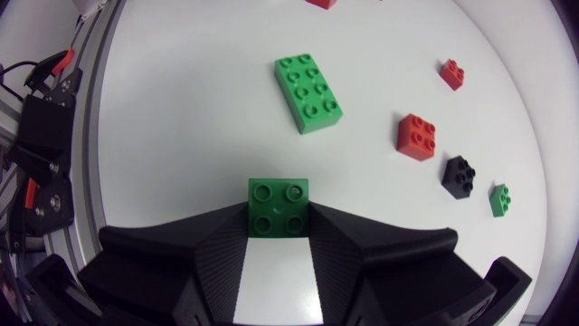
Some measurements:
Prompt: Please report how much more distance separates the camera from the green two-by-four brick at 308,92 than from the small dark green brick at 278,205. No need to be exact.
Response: 36 mm.

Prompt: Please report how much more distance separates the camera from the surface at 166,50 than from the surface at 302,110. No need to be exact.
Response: 35 mm.

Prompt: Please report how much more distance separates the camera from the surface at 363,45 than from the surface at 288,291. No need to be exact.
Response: 72 mm.

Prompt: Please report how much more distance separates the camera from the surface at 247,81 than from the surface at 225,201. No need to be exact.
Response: 30 mm.

